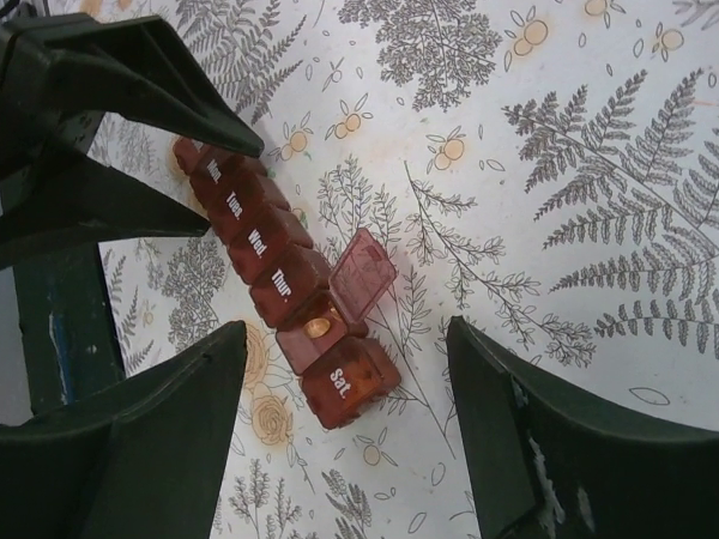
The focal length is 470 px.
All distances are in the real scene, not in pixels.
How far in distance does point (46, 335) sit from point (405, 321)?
33.3 centimetres

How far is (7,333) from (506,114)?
0.468m

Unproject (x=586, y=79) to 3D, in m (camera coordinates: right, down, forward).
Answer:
(0.093, -0.078, 0.193)

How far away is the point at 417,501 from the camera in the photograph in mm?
210

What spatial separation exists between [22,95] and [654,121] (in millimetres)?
227

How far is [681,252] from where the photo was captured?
17.0 cm

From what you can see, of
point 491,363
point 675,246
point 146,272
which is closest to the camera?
point 491,363

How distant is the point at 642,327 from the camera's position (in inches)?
6.83

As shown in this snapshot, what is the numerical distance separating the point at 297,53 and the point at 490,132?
13.3 centimetres

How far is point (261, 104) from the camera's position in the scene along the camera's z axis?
0.287 meters

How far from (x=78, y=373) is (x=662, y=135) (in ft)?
1.324

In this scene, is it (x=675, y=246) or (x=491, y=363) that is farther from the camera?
(x=675, y=246)

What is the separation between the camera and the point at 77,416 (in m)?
0.075

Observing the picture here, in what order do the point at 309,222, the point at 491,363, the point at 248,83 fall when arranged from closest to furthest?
the point at 491,363, the point at 309,222, the point at 248,83

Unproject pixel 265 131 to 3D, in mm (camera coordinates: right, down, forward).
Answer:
(-57, -84, 283)

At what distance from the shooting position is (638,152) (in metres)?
0.181

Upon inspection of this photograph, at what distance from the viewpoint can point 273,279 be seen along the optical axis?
9.28 inches

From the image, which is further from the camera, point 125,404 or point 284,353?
point 284,353

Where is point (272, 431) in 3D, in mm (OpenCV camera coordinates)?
(-48, 89, 256)

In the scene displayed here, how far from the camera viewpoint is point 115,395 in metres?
0.087

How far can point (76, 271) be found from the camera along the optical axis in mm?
380

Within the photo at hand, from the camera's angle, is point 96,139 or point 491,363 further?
point 96,139

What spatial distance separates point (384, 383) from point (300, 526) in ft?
0.326
